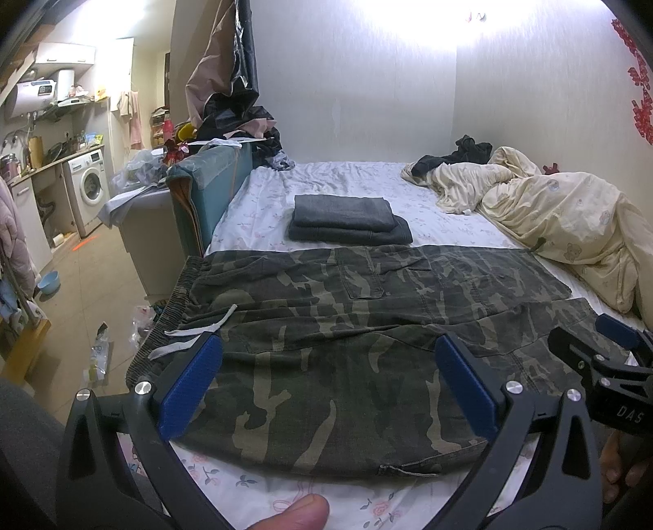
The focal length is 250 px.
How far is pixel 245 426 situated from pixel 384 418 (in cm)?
15.9

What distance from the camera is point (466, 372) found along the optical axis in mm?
77

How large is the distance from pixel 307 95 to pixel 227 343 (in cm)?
164.7

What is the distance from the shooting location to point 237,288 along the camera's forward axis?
0.431 meters

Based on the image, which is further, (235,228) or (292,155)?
(292,155)

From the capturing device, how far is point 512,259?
0.588m

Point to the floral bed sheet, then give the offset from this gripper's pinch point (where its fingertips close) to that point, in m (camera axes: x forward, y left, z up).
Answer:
(327, 184), offset (1.008, 0.003, 0.399)

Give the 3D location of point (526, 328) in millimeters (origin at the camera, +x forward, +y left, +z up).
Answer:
(367, -390, -131)

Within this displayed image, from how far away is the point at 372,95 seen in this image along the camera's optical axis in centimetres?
146.8

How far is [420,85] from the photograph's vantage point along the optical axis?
1441 mm

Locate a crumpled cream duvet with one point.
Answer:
(563, 220)

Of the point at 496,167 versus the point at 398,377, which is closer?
the point at 398,377

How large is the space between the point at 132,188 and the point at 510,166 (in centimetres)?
164.6

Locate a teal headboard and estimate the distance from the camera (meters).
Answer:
[204,192], 0.518 meters

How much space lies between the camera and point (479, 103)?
1265 millimetres

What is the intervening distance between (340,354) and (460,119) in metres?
1.983

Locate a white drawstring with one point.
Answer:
[198, 331]

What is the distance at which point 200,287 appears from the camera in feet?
1.334

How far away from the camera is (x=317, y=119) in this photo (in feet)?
4.980

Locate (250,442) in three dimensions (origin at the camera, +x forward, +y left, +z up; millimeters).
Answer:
(201, 79, -187)

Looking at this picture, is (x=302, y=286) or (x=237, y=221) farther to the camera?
(x=237, y=221)
